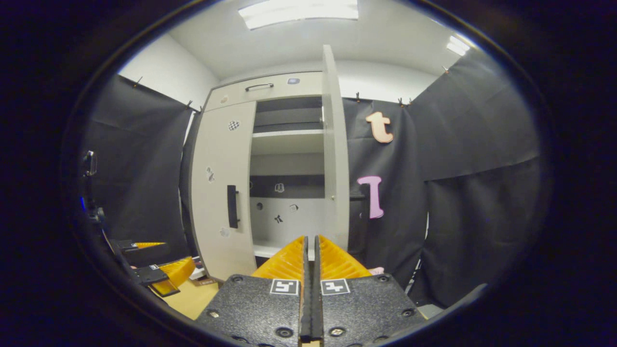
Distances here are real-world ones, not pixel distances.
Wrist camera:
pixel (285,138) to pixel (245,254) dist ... 0.467 meters
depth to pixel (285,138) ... 0.487 meters
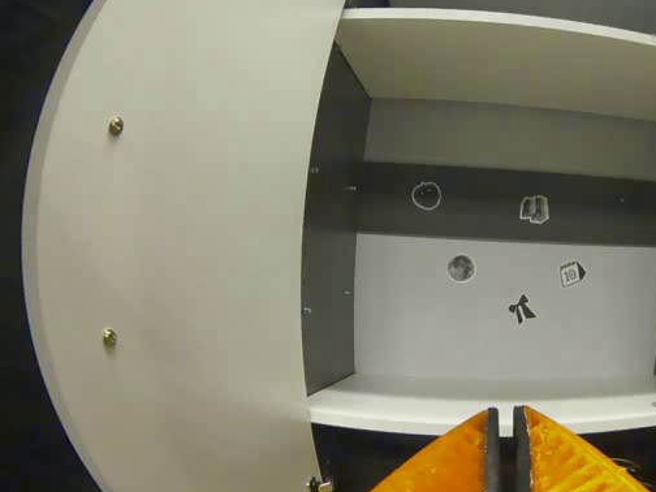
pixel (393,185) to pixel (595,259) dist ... 0.280 meters
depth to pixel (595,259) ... 0.438 meters
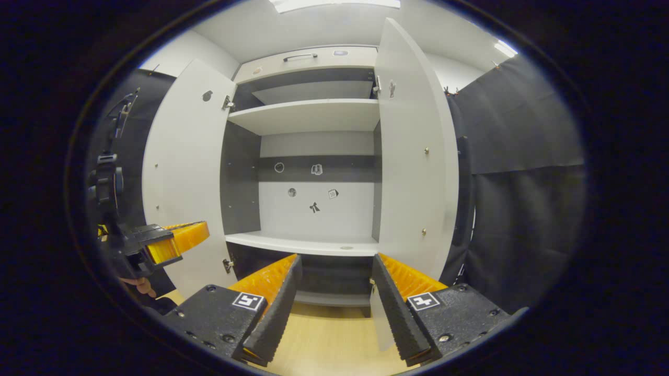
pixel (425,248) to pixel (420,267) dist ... 0.027 meters
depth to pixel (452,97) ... 0.842 meters
